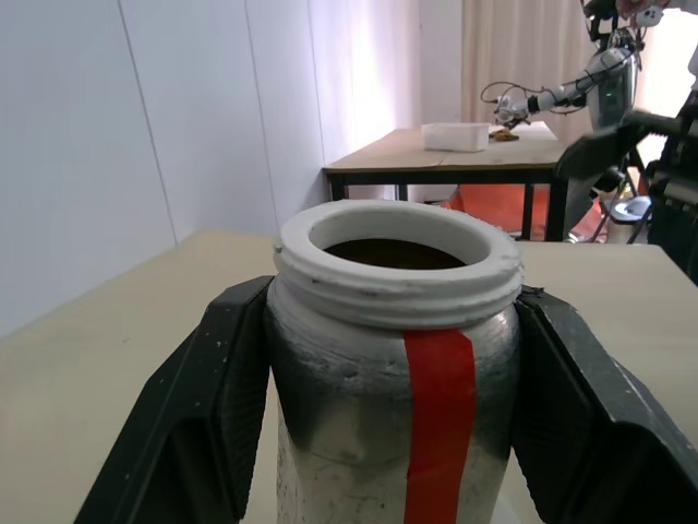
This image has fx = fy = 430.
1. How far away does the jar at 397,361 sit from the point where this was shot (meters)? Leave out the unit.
0.064
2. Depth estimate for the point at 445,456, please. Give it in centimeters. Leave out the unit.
7.1
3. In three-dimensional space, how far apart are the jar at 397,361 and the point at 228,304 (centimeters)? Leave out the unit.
3.3
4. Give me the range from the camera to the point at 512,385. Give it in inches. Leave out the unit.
2.9
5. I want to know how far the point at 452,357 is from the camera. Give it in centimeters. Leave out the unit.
6.5
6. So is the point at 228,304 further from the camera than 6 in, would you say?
no
